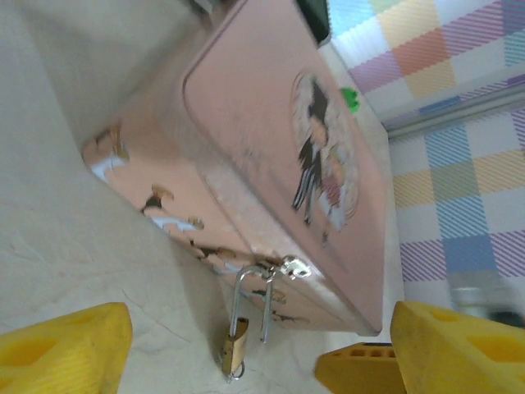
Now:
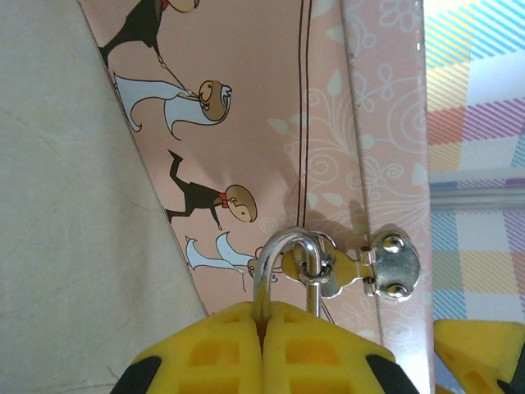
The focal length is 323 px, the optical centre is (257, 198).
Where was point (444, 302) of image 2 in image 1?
[462, 208]
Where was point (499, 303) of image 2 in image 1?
[513, 197]
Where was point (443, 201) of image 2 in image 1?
[450, 117]
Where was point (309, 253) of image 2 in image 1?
moved
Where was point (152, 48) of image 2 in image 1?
moved
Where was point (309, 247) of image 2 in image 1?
moved
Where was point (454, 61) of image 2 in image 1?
out of view
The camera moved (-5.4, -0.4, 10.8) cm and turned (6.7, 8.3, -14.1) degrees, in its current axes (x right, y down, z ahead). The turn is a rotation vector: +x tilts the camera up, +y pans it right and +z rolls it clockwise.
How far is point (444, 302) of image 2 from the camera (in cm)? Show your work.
Same point in image 1: (462, 208)
Lens distortion: small
With the camera's turn undone = (462, 208) rotated by (-6.7, -8.3, 14.1) degrees = (393, 285)
Shift in x = 393 - 444 = -51 px
Pixels from centre = 393 - 257 = 136 px
Depth = (focal length * move right - pixels from centre * move ahead) / shift = (323 * (-5.4) - 136 * 10.8) / (-51) = (-1744.2 - 1468.8) / (-51) = -3213 / (-51) = 63.0 cm
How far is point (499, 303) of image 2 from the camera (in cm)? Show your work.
Same point in image 1: (513, 197)
Lens distortion: small
With the camera's turn undone = (513, 197) rotated by (-6.7, -8.3, 14.1) degrees = (437, 285)
Shift in x = 437 - 499 = -62 px
Pixels from centre = 437 - 257 = 180 px
Depth = (focal length * move right - pixels from centre * move ahead) / shift = (323 * (-5.4) - 180 * 10.8) / (-62) = (-1744.2 - 1944) / (-62) = -3688.2 / (-62) = 59.5 cm
